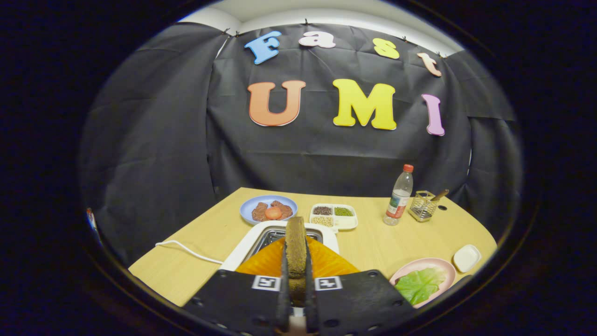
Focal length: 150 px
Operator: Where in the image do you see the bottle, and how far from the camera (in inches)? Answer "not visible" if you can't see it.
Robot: x=399, y=195, 16 in
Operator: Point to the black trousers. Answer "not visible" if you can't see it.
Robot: not visible
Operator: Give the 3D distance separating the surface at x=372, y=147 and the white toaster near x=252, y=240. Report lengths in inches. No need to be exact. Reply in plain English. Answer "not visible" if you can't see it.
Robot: As the crow flies, the surface at x=372, y=147 to the white toaster near x=252, y=240 is 30 in.
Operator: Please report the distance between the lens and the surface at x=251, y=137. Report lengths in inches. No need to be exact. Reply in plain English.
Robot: Measured from the camera, the surface at x=251, y=137 is 29 in away.
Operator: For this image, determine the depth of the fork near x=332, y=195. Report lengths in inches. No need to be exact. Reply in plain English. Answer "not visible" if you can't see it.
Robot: not visible
